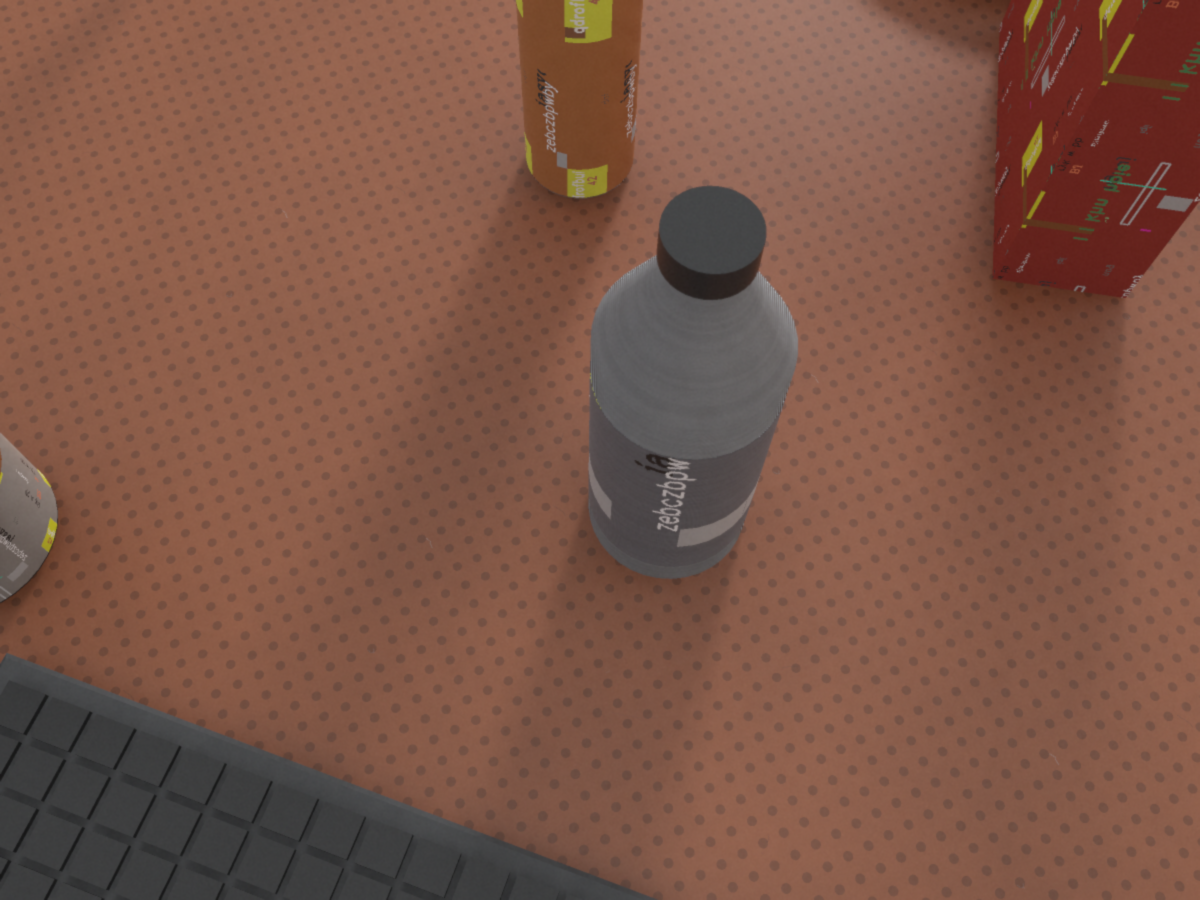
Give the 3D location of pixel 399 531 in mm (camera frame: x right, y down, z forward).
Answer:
(-85, 34, 494)

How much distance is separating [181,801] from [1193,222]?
524mm

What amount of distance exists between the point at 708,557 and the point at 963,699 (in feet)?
0.38

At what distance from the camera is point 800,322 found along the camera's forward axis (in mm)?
542

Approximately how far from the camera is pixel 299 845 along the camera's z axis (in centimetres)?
42.6

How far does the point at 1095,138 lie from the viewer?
0.46 metres

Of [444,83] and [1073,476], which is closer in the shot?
[1073,476]

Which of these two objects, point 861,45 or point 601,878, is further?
point 861,45

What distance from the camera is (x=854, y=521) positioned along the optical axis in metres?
0.50

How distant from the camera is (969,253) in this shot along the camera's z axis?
0.56 metres

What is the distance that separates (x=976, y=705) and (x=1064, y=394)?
153 mm

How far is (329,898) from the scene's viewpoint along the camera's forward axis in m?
0.42

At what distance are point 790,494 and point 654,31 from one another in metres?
0.27

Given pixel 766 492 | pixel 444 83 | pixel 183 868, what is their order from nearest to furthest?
pixel 183 868, pixel 766 492, pixel 444 83

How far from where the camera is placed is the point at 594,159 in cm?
54.1

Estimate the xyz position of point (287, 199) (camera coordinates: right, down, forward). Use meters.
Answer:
(-0.152, -0.122, 0.568)

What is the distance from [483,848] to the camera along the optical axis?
0.43m
